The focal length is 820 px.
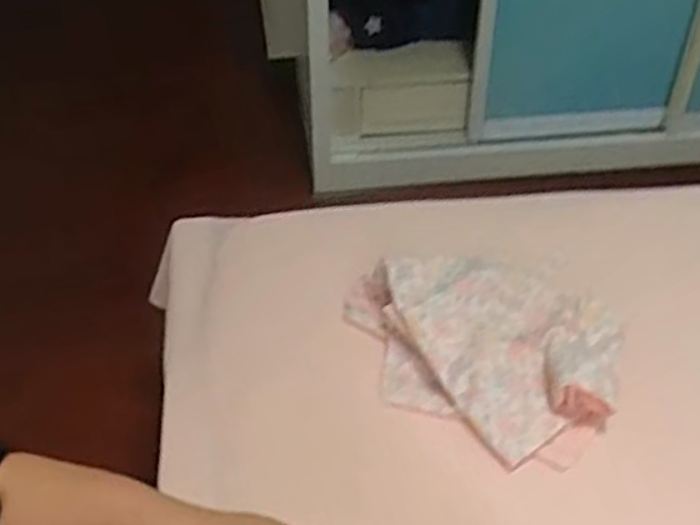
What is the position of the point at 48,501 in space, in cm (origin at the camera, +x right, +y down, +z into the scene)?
(-12.7, 10.1, 34.3)

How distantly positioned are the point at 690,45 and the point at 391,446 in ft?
4.415

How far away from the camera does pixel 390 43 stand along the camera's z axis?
71.53 inches

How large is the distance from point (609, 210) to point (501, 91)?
724mm

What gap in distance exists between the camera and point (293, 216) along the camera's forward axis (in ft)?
3.897

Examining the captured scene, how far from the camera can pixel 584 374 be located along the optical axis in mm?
892

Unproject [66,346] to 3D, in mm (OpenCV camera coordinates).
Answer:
(-554, 165, 1599)

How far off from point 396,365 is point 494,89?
1.046 meters

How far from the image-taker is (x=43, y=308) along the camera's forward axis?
1593 millimetres

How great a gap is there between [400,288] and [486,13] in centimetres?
97.5

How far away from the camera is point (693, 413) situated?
3.063 feet

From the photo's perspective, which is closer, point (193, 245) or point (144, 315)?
point (193, 245)

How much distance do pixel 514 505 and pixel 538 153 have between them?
119.8 cm

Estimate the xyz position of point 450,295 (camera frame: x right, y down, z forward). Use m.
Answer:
(0.120, 0.039, 0.972)

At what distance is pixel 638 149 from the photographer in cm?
194.8

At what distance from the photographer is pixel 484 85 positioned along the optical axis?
1849 millimetres

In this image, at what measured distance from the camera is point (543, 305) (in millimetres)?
969

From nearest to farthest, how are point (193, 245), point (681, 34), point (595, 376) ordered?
point (595, 376) < point (193, 245) < point (681, 34)

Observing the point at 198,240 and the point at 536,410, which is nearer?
the point at 536,410

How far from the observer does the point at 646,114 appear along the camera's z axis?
6.244 feet

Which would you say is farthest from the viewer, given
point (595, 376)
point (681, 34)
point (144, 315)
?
point (681, 34)

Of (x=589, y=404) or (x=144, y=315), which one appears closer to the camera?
(x=589, y=404)

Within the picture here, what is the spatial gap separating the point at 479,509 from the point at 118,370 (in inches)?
37.23
